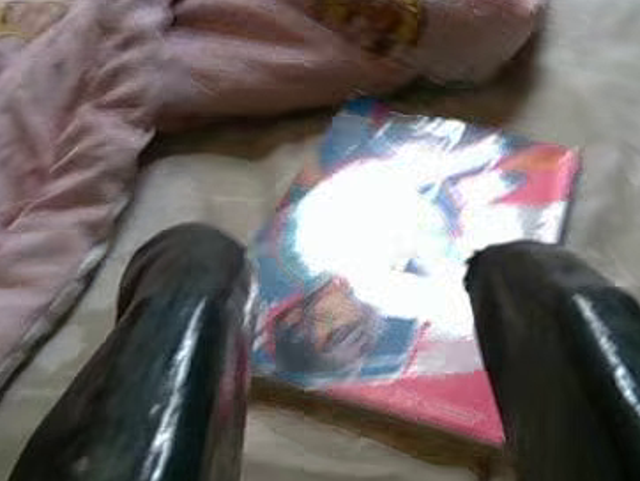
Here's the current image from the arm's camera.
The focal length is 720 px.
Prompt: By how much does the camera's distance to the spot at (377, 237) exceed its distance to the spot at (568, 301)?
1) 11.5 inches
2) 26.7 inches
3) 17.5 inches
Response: 1

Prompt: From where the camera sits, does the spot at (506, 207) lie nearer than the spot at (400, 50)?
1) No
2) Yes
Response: 2

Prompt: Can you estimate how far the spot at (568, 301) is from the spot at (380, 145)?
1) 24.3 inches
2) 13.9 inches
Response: 2

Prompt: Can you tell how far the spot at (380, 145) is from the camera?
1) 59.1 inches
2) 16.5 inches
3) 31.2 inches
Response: 2

